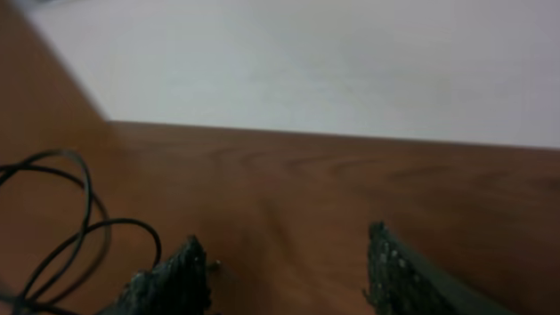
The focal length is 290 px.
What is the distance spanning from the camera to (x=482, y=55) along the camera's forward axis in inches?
16.59

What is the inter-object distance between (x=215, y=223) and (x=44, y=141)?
0.639 meters

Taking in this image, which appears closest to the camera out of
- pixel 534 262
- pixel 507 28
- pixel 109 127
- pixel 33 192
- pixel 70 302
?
pixel 534 262

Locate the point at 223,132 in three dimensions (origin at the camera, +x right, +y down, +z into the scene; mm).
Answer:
(-146, -66, 754)

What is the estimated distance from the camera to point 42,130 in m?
0.800

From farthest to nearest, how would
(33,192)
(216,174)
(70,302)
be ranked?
(33,192) → (216,174) → (70,302)

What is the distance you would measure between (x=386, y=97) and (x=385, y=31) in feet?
0.386

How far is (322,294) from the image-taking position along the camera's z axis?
39.4 cm

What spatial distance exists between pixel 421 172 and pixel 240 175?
348mm

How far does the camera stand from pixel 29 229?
0.656 meters

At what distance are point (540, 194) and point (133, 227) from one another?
2.298 ft

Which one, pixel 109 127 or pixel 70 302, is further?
pixel 109 127

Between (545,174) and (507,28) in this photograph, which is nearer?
(507,28)

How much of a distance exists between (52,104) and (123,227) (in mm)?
499

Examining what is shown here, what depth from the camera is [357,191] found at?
0.507 metres

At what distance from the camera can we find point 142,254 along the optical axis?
520mm

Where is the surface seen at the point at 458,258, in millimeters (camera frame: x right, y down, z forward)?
(239, 135, 385)

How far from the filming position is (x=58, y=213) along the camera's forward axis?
0.674 meters

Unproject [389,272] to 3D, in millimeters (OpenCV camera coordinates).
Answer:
(28, 29, 73)

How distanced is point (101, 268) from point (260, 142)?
1.311 feet

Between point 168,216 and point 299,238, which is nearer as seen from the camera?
point 299,238

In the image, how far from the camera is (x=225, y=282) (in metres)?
0.442

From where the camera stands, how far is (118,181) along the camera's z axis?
70.8 cm
